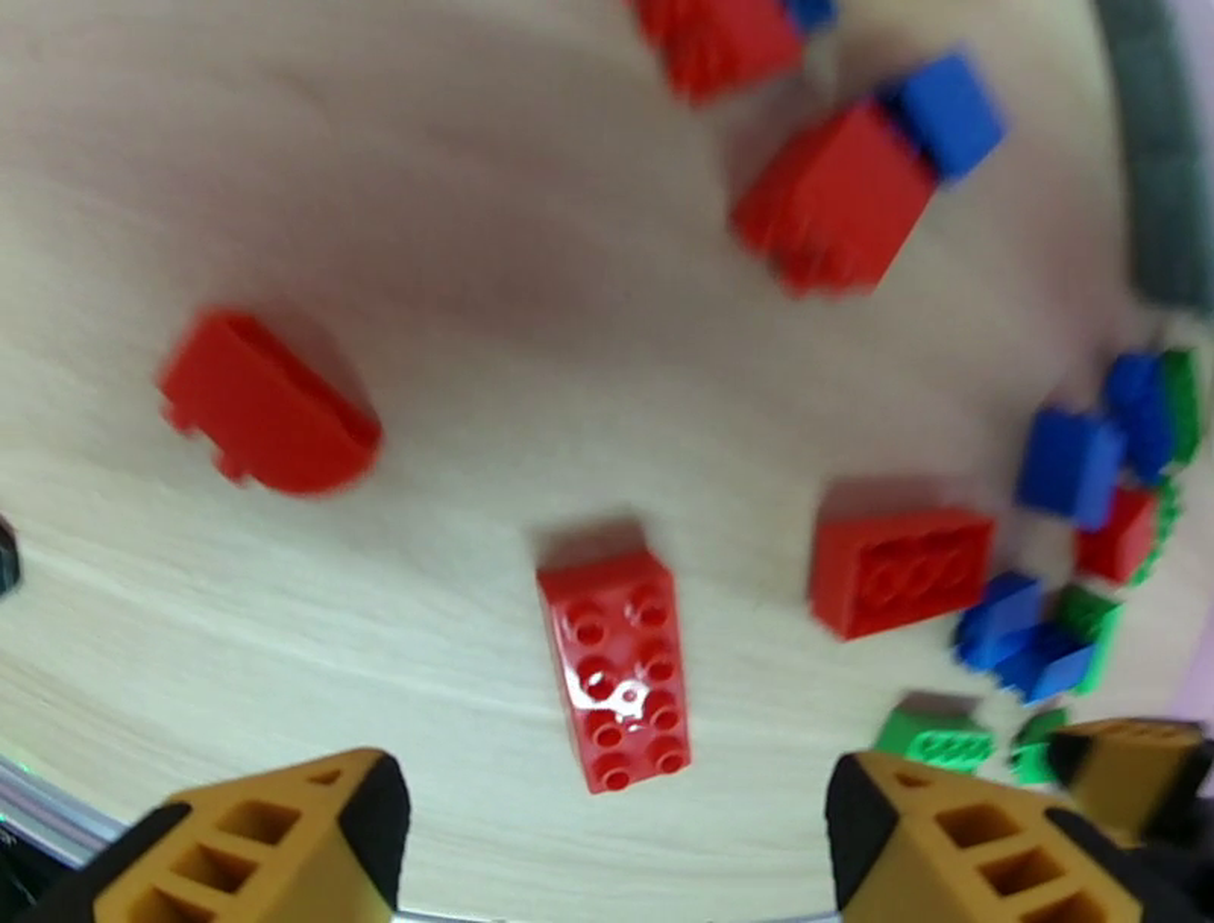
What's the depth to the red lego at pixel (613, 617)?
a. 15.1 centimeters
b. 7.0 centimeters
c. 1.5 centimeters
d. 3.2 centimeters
a

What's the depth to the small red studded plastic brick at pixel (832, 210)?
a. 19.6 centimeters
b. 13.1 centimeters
b

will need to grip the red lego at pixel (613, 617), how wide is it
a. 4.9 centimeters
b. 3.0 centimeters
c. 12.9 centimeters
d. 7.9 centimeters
b

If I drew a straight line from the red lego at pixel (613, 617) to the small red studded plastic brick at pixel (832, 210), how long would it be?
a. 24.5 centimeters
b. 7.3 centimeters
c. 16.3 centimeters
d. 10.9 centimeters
d

